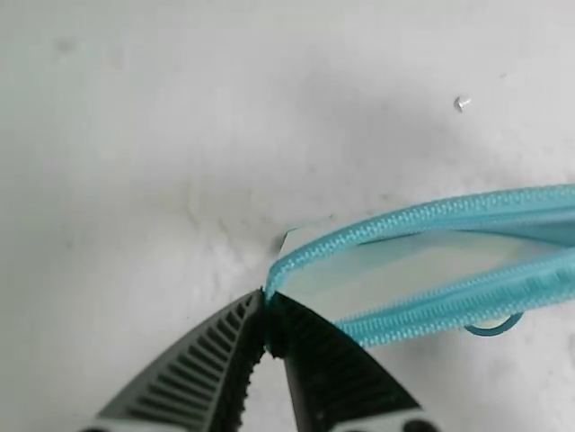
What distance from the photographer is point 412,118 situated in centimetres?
30.9

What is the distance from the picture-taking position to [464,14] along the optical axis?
314 mm

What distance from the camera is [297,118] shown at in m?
0.308

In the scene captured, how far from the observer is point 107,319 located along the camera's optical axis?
0.970ft

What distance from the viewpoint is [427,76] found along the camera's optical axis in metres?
0.311

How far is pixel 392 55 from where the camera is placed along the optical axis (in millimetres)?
311

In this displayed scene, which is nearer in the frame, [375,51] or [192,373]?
[192,373]

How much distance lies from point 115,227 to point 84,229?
0.023 meters

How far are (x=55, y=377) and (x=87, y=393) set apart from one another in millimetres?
26

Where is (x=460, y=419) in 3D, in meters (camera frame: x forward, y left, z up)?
(0.293, -0.130, -0.149)

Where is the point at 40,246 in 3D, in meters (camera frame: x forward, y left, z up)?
(0.298, 0.172, -0.026)

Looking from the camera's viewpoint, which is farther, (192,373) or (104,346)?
(104,346)

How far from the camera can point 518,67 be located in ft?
1.024

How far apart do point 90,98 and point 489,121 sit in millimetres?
300

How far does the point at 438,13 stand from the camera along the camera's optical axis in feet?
1.029

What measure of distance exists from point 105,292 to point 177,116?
0.139 m

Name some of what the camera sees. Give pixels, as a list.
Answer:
- soft blue zip [431, 216]
